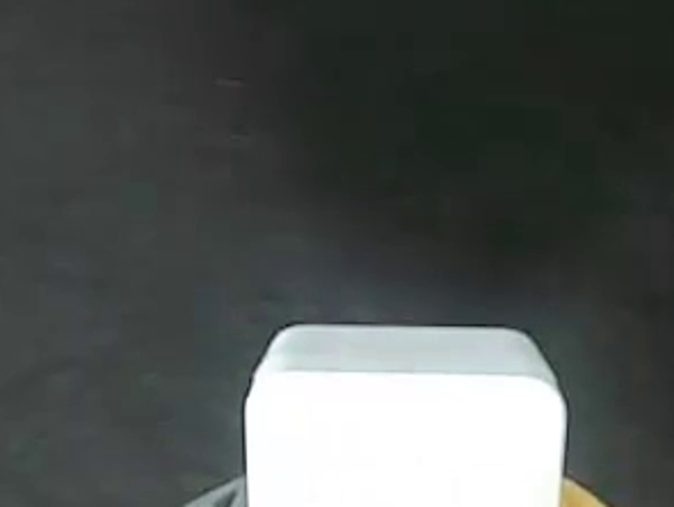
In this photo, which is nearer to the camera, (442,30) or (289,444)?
(289,444)

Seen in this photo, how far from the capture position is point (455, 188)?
144 mm

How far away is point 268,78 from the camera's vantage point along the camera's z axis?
0.137m

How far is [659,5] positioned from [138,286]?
0.079 metres

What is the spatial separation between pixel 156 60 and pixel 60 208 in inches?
0.97

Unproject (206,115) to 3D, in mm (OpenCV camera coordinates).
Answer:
(-17, -18, 138)

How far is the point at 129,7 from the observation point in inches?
5.21

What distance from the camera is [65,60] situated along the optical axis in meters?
0.135

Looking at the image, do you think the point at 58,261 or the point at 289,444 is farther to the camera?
the point at 58,261

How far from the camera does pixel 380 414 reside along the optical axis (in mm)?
103

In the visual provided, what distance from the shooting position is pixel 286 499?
10.5 cm

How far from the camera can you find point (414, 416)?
103 mm

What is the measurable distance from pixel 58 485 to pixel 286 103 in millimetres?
72

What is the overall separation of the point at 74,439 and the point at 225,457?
23mm

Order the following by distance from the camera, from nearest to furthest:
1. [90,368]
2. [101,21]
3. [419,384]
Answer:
[419,384], [101,21], [90,368]

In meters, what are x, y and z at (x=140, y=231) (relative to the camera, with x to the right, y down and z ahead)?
(-0.027, -0.003, 0.145)

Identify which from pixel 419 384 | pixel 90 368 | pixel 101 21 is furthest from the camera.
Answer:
pixel 90 368

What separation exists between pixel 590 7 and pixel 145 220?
6.5cm

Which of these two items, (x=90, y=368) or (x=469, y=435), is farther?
(x=90, y=368)

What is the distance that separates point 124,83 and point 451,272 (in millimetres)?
52

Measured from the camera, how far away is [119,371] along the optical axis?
154mm

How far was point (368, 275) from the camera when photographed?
0.490 feet

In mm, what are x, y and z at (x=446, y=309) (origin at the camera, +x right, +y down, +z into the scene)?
(16, 8, 152)
